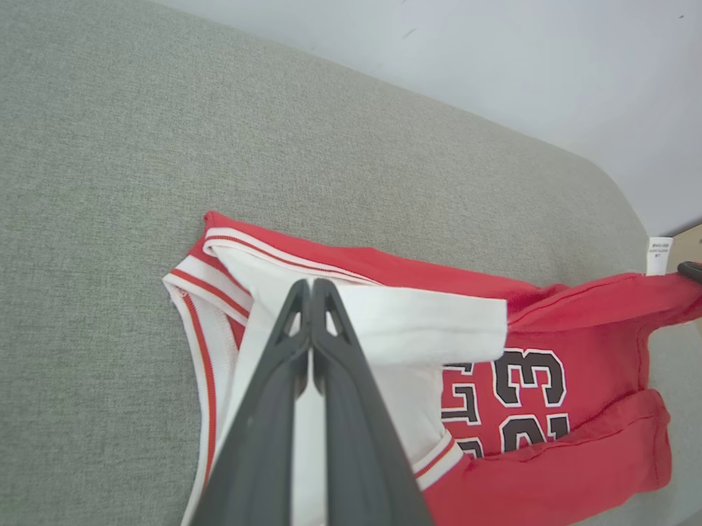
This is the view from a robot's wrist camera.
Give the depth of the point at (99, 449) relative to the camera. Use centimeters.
13.3 centimeters.
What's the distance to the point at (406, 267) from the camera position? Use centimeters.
24.8 centimeters.
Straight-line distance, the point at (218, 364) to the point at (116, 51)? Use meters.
0.219 meters.
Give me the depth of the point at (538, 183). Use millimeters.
438 millimeters.
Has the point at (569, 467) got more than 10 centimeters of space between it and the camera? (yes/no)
Yes.
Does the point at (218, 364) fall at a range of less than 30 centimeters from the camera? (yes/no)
Yes.
